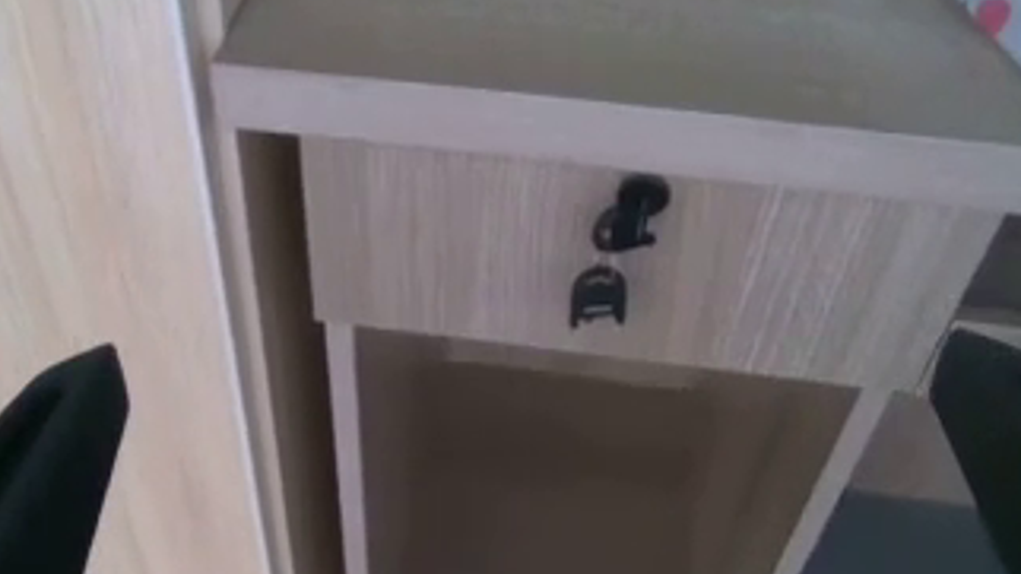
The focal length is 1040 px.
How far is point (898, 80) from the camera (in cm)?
41.1
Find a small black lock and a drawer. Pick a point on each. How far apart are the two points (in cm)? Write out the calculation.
Small black lock: pixel (600, 283), depth: about 44.5 cm
Drawer: pixel (797, 283), depth: about 46.4 cm
Gap in the image plane: about 9.1 cm
Depth gap = 46.4 - 44.5 = 1.9 cm
Straight-line distance = sqrt(gap in the image plane^2 + depth gap^2) = sqrt(9.1^2 + 1.9^2) = 9.3 cm
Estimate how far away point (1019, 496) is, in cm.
11.1
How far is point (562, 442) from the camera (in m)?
1.030
